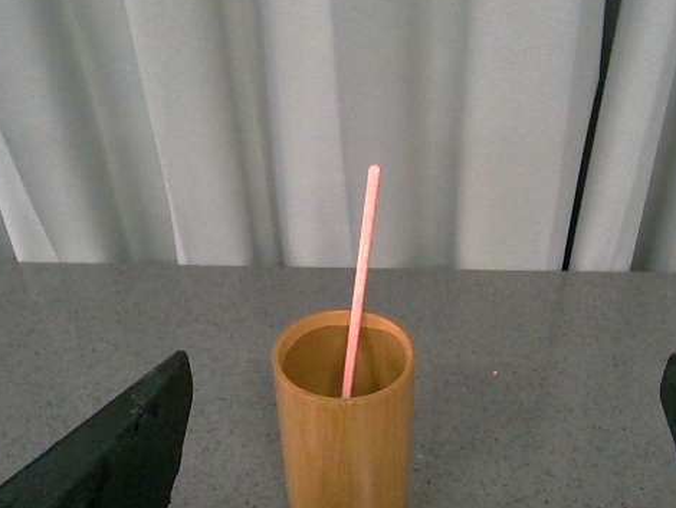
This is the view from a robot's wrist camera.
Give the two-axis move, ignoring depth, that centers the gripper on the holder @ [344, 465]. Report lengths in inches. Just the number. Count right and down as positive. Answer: (-0.9, 7.7)
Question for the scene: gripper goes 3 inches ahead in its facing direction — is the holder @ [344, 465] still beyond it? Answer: Yes.
